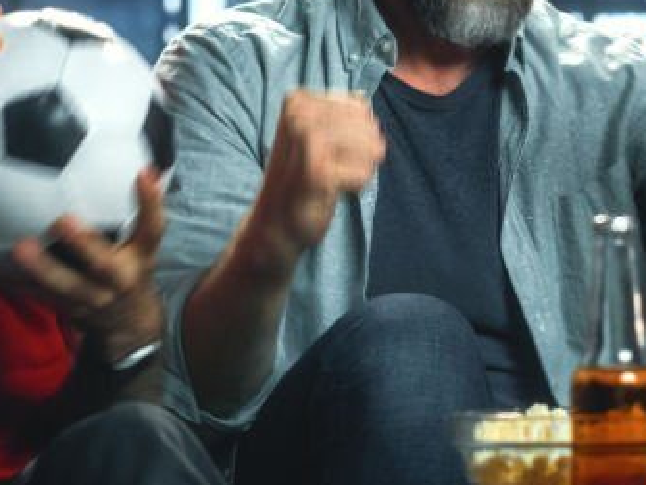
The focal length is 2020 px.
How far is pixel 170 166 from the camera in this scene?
149cm

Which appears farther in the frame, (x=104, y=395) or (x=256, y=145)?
(x=256, y=145)

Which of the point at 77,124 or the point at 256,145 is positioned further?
the point at 256,145

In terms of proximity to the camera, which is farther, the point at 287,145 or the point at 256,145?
the point at 256,145

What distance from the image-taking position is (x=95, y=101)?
4.73ft

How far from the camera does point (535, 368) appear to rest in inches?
71.2

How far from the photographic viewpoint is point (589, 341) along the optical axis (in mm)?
1075

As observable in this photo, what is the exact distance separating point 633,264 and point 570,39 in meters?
1.00

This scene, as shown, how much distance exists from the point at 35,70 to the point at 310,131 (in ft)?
0.65

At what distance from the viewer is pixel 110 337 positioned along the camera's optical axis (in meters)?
1.49

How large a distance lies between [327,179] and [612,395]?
1.46ft

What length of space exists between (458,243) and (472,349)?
34cm

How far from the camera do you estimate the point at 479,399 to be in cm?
149

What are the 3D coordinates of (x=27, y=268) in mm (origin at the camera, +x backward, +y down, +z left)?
(-1422, 17, 203)

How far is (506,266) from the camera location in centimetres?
182

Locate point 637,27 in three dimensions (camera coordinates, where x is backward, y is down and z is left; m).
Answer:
(-6.31, -0.68, -0.99)

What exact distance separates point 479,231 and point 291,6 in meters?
0.31

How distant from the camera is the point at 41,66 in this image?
1.44 metres

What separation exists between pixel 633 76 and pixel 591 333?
93 cm

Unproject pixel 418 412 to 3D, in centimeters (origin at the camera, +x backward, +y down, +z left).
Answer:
(-143, 12, -7)

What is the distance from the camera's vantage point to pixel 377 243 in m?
1.83
